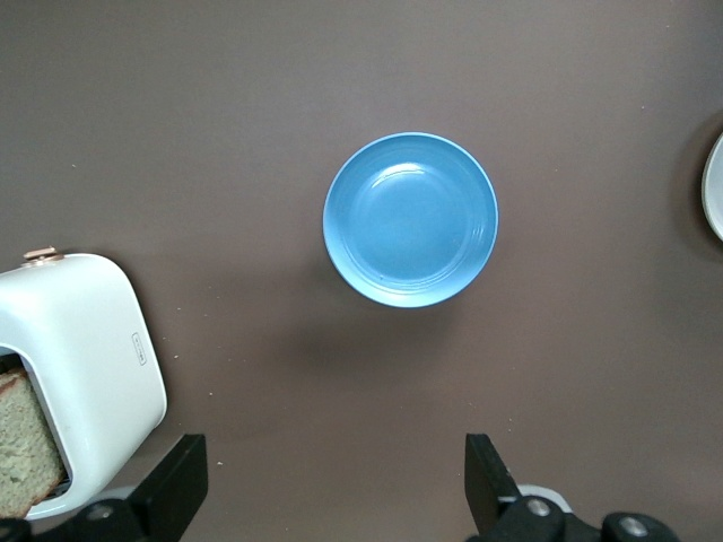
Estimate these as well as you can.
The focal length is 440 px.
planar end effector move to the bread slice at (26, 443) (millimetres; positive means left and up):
[277, -98]
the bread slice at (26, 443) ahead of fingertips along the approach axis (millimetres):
196
